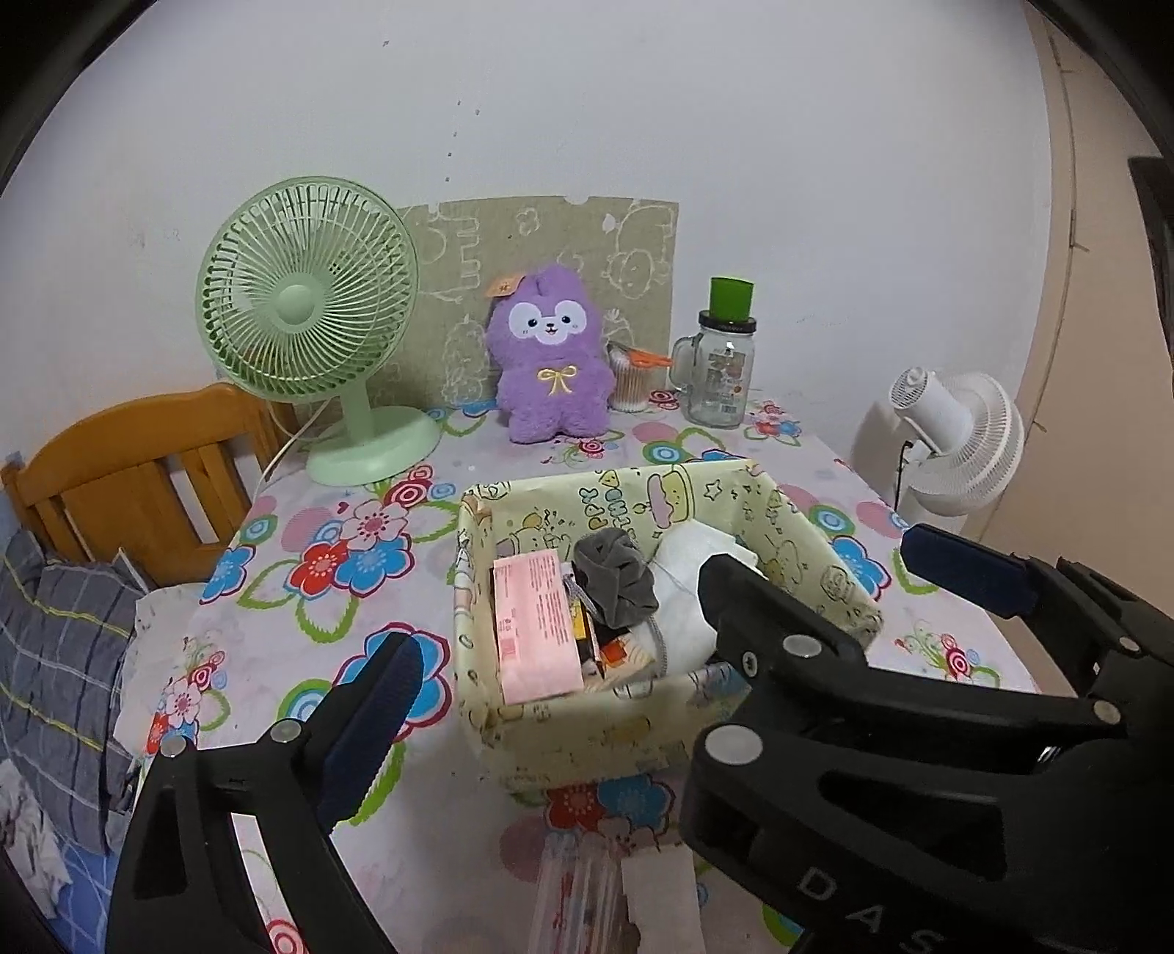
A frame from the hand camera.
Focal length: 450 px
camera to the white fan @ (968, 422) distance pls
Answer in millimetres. Estimated at 576 millimetres.
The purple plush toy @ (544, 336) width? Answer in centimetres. Looks like 12.4 centimetres.
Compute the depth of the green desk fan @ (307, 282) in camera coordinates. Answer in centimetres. The camera is 27.8 centimetres from the green desk fan @ (307, 282).
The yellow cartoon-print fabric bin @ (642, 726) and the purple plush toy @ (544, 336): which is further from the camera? Probably the purple plush toy.
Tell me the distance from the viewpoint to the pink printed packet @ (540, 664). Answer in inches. Estimated at 8.2 inches.
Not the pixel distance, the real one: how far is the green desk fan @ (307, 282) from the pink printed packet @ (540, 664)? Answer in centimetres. 33.8 centimetres
